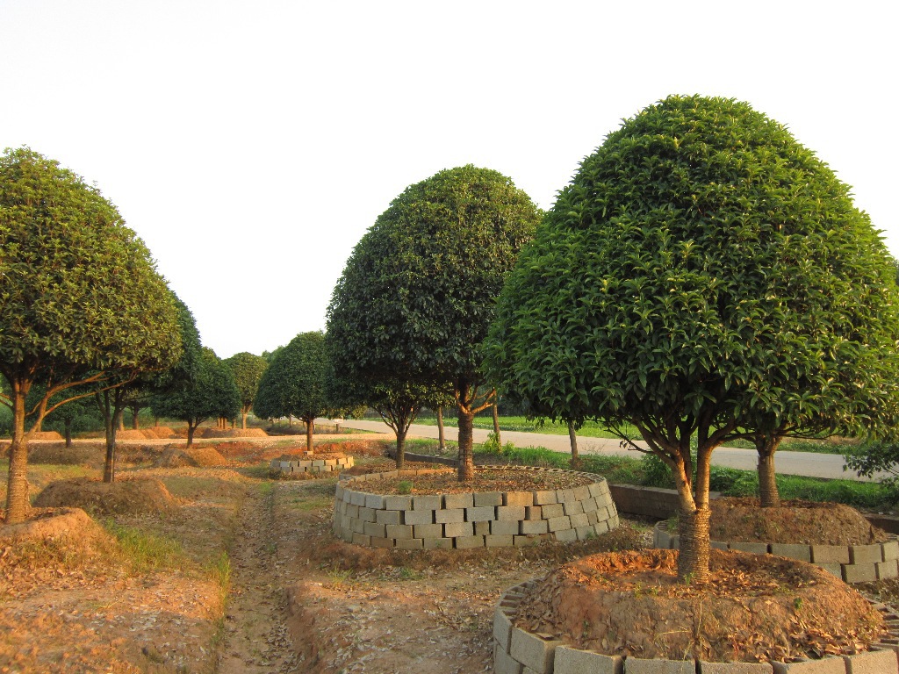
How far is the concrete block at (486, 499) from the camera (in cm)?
861.7
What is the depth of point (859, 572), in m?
6.68
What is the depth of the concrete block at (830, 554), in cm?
669.1
